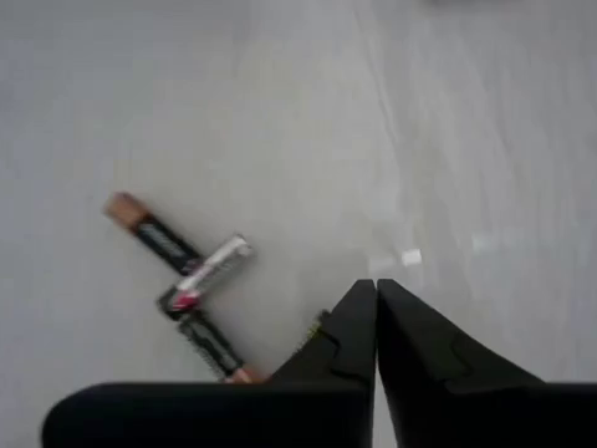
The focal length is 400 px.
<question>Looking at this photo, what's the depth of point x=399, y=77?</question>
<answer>approximately 20.1 cm</answer>
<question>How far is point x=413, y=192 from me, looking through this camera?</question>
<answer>approximately 19.3 cm</answer>
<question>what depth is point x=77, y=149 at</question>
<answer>approximately 21.0 cm</answer>
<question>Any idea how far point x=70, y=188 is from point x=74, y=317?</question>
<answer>approximately 6.3 cm</answer>
